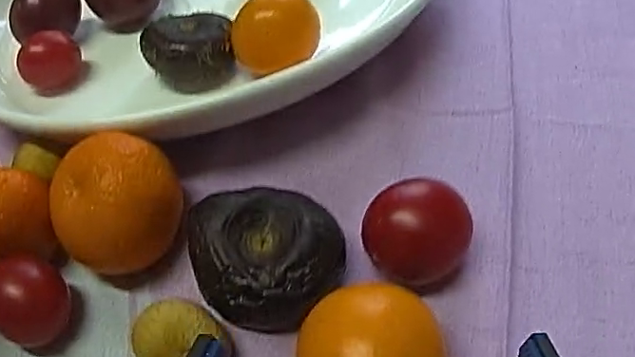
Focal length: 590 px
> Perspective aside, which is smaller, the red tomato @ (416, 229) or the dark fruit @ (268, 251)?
red tomato
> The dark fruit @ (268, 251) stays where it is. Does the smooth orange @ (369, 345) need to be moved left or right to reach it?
left
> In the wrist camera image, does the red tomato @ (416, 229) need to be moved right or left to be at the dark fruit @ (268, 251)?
left
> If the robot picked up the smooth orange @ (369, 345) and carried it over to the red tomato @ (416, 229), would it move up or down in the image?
up
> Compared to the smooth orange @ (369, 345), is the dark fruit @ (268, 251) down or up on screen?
up
